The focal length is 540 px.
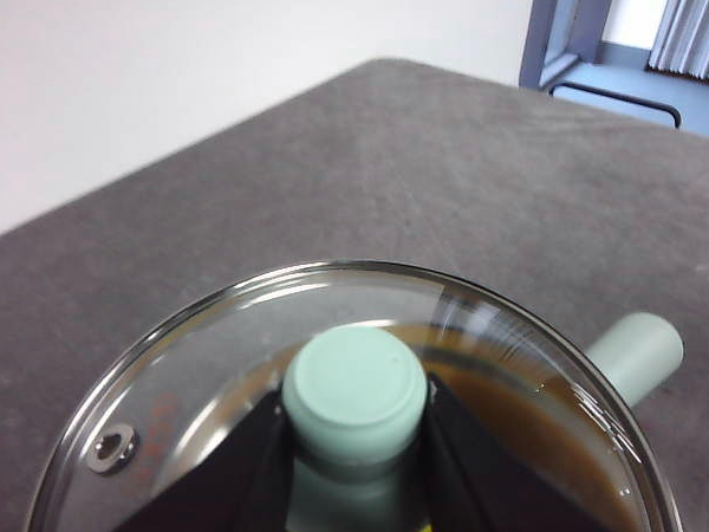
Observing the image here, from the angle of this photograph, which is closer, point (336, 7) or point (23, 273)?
point (23, 273)

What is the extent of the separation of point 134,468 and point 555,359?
0.12 meters

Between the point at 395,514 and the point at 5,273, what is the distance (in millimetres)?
476

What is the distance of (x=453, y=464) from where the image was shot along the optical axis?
8.3cm

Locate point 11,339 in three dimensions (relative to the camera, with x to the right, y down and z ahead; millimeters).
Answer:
(-258, 56, 406)

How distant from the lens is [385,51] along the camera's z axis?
2.903ft

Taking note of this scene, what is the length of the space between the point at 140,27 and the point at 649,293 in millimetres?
531

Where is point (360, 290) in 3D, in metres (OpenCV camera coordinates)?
(0.002, 0.008, 0.177)

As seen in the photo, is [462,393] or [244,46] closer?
[462,393]

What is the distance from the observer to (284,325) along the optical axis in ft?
0.56

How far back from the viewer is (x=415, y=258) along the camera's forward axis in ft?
1.58

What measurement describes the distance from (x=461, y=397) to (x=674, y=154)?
0.61m

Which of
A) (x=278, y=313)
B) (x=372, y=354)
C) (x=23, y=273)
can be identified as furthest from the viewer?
(x=23, y=273)

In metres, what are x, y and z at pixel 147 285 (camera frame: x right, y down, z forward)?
(-0.174, 0.016, 0.453)

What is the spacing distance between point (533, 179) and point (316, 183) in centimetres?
23.7

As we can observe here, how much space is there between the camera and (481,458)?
8.4cm

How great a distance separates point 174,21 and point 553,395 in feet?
1.83

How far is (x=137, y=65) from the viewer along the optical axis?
1.794 feet

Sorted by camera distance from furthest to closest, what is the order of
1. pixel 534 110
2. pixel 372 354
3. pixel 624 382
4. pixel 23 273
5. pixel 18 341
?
pixel 534 110
pixel 23 273
pixel 18 341
pixel 624 382
pixel 372 354

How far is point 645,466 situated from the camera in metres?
0.14

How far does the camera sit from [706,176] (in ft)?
1.95

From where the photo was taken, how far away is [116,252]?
0.49 meters
